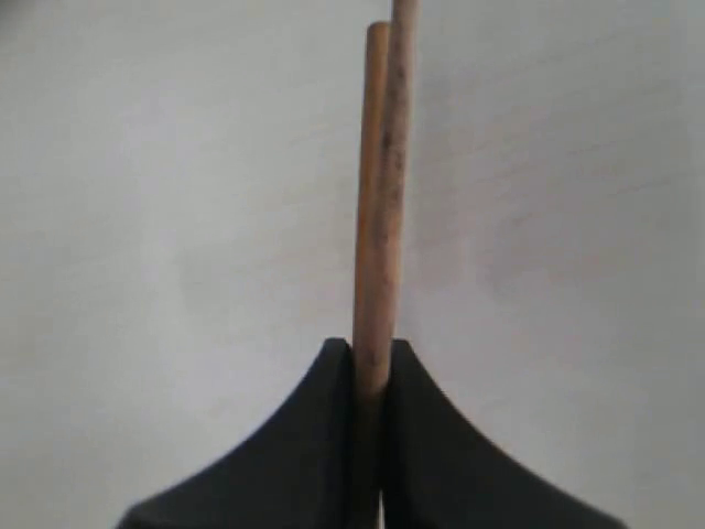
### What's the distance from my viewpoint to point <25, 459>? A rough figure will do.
0.17 m

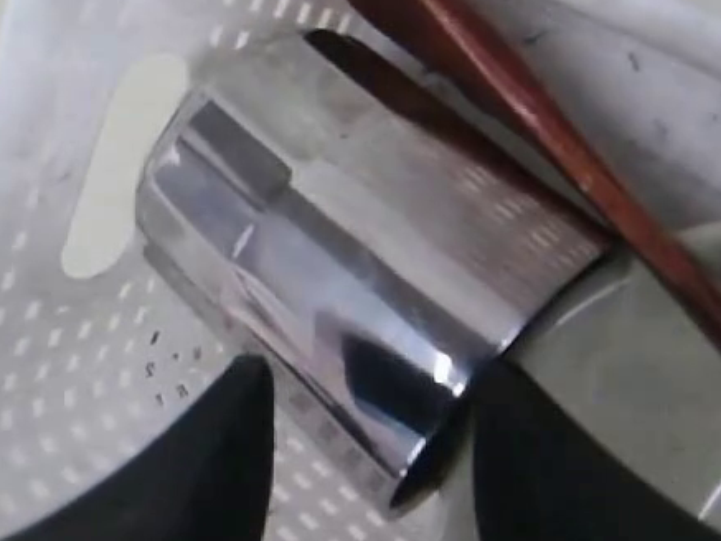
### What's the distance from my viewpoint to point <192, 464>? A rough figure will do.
0.09 m

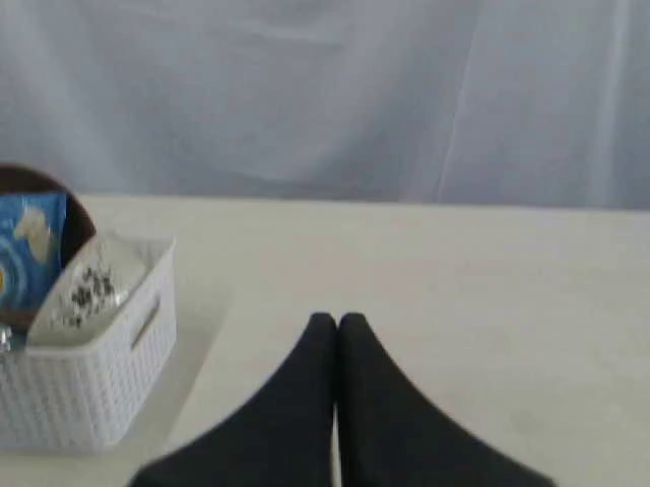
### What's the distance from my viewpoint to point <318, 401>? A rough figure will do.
0.08 m

